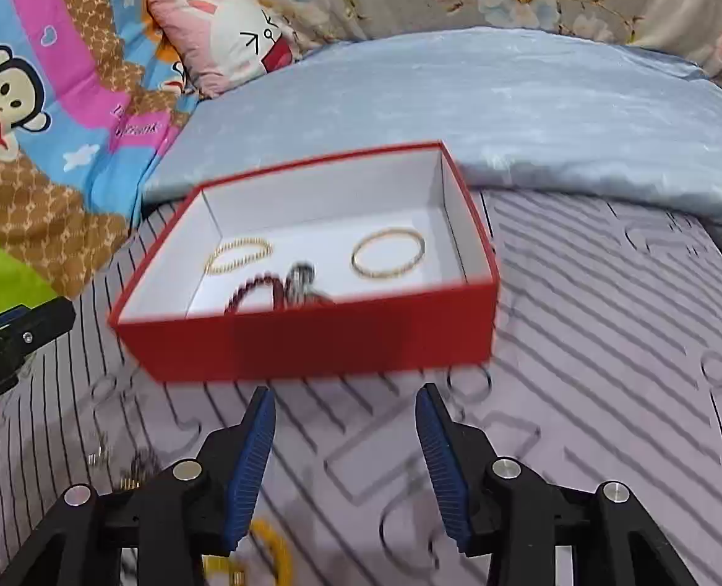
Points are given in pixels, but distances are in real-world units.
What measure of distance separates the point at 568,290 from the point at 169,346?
0.264 meters

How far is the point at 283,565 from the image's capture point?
146mm

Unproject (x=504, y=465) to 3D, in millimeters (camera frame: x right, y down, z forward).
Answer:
(32, 38, 75)

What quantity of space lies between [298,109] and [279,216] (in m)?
0.292

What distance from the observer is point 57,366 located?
270 millimetres

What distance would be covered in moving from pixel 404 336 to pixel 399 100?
430mm

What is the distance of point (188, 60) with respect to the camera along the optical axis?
74.8 centimetres

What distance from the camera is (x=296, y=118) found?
50.9 centimetres

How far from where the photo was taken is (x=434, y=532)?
5.95 inches

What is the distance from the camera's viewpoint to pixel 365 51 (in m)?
0.847

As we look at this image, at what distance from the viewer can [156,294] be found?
0.836 ft

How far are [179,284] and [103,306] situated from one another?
11.7 cm

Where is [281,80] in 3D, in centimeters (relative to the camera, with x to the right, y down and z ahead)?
(-17.7, -49.1, 77.1)

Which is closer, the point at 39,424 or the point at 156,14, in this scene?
the point at 39,424

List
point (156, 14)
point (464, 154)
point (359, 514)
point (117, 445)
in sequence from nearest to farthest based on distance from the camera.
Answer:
1. point (359, 514)
2. point (117, 445)
3. point (464, 154)
4. point (156, 14)

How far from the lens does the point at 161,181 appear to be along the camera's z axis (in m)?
0.448

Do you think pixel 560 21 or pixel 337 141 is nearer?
pixel 337 141

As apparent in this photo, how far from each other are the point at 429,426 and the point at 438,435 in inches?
0.40

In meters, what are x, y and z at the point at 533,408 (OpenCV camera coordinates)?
(0.094, 0.062, 0.187)

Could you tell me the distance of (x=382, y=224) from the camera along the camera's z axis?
33.8 centimetres

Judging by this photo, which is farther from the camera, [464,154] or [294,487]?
[464,154]

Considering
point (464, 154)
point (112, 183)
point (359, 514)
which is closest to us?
point (359, 514)

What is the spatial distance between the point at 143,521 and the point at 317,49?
1190 millimetres
